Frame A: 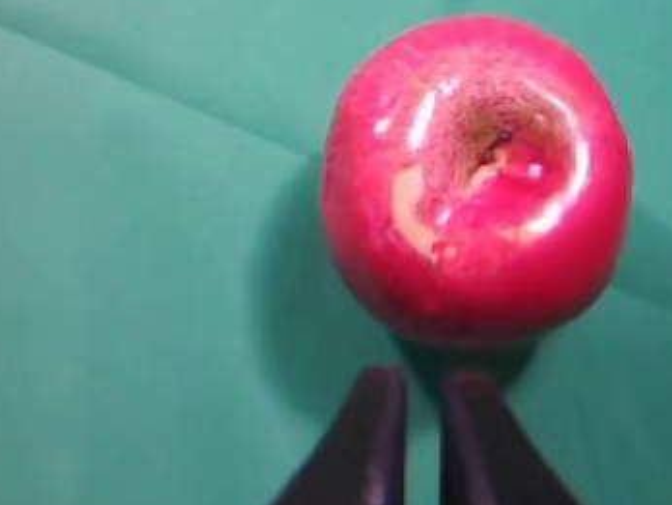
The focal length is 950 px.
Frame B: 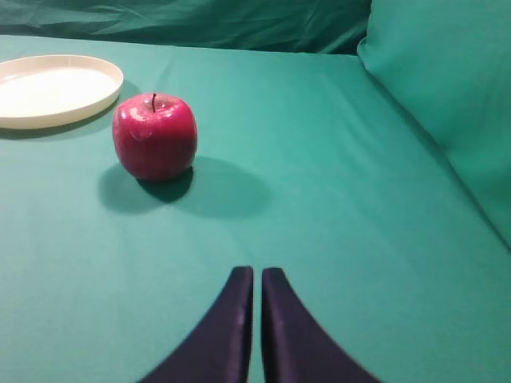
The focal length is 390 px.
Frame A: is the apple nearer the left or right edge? right
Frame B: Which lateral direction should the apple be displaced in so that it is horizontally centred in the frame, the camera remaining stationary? right
